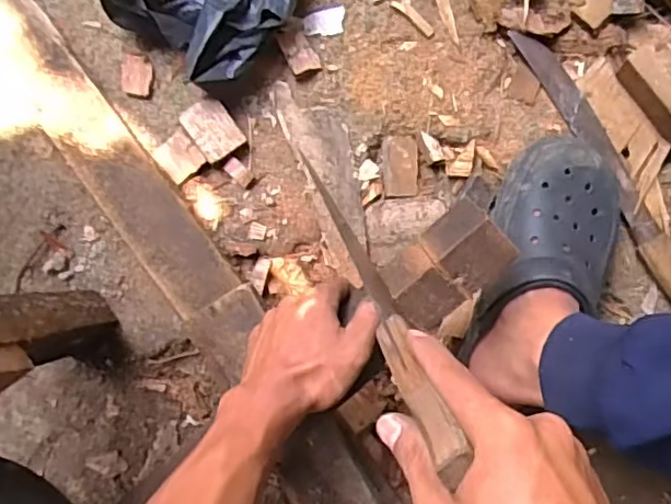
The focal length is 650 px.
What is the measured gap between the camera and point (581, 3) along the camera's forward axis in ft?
2.18

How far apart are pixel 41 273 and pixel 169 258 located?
0.14 meters

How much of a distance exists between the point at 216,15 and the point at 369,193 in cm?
21.5

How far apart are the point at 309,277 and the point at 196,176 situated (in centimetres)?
14.7

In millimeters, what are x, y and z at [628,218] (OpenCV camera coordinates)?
(288, -33, 620)

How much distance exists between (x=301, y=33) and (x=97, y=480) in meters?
0.47

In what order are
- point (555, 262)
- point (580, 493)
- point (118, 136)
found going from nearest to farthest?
1. point (580, 493)
2. point (555, 262)
3. point (118, 136)

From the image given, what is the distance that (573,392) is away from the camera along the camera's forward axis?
47.8cm

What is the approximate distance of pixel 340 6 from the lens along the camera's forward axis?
65.4 cm

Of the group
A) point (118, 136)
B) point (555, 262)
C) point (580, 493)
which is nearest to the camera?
point (580, 493)

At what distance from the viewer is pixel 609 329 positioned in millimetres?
478

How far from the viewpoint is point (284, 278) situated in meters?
0.65

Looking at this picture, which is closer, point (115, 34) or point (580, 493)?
point (580, 493)

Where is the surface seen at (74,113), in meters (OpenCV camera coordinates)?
(-0.232, -0.124, 0.599)

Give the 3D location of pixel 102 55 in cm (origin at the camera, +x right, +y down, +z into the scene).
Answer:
(-22.8, -19.3, 65.5)

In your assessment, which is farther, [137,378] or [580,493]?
[137,378]

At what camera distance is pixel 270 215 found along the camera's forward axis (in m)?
0.64

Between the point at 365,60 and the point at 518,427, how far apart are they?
46.2cm

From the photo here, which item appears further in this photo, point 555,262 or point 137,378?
point 137,378

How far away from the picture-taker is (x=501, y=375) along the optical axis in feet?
1.80

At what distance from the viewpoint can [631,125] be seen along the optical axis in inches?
25.55

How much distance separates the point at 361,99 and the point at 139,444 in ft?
1.31

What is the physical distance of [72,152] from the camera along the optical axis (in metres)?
0.60
